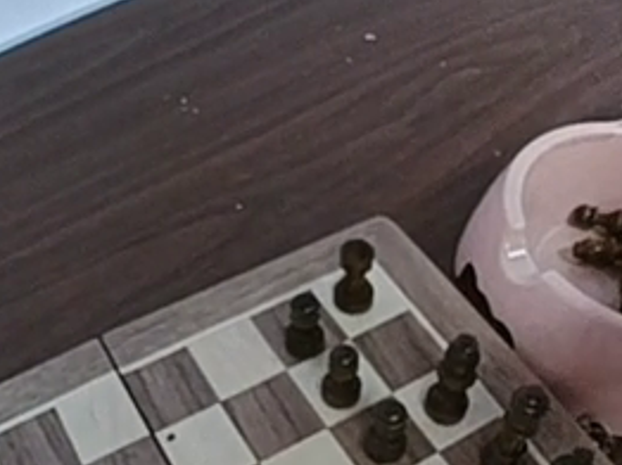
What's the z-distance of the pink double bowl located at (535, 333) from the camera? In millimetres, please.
Its depth is about 319 mm.

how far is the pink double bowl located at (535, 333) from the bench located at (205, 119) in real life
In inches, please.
9.4 in

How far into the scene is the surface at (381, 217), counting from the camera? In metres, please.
Roughly 0.373 m.

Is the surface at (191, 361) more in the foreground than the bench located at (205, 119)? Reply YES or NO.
YES

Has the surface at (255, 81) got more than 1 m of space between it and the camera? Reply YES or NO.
NO

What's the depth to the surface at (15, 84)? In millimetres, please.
The camera is 496 mm from the surface at (15, 84).

